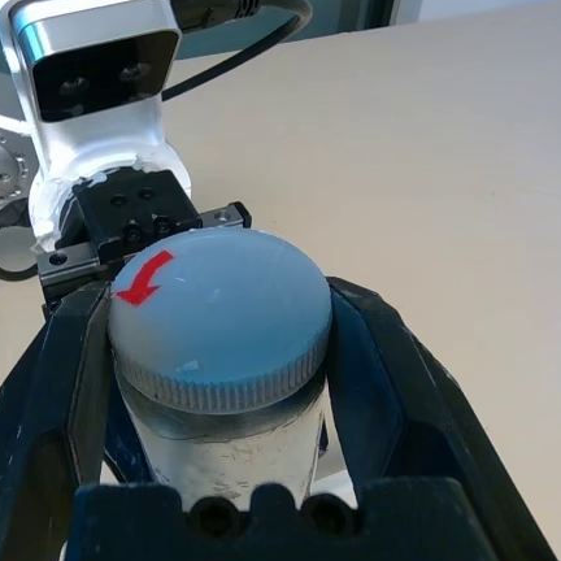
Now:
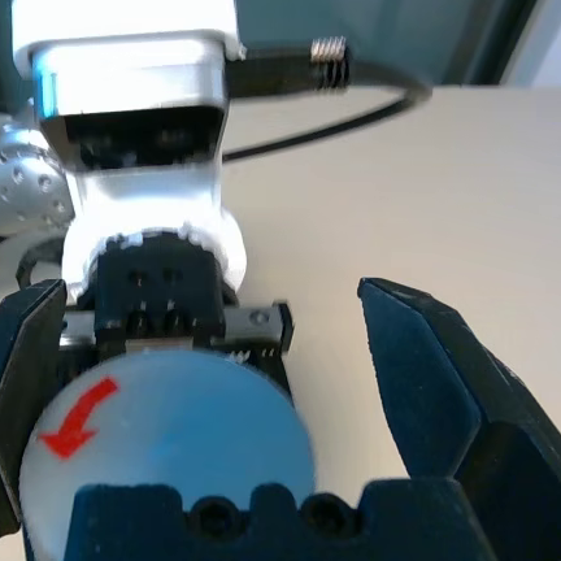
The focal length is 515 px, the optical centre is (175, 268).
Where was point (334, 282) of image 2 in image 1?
[272, 227]
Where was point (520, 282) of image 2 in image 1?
[437, 197]
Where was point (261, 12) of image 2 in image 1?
out of view
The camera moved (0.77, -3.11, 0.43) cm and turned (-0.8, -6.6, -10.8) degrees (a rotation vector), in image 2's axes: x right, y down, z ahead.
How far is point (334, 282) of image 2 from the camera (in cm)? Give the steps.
In image 1: (272, 227)
Lens distortion: small
Corrected for the turn = (272, 227) rotated by (0.8, 6.6, 10.8) degrees = (342, 244)
Shift in y = 244 - 282 = -38 px
Pixels from centre = 244 - 268 = -24 px
Depth = (focal length × move down - pixels from centre × move ahead) / shift = (515 × (-3.11) - (-24) × 0.43) / (-38) = (-1601.65 - (-10.32)) / (-38) = -1591.33 / (-38) = 41.9 cm
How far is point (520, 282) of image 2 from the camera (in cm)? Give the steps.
In image 1: (437, 197)
Lens distortion: small
Corrected for the turn = (437, 197) rotated by (0.8, 6.6, 10.8) degrees = (527, 244)
Shift in y = 244 - 282 = -38 px
Pixels from centre = 244 - 268 = -24 px
Depth = (focal length × move down - pixels from centre × move ahead) / shift = (515 × (-3.11) - (-24) × 0.43) / (-38) = (-1601.65 - (-10.32)) / (-38) = -1591.33 / (-38) = 41.9 cm
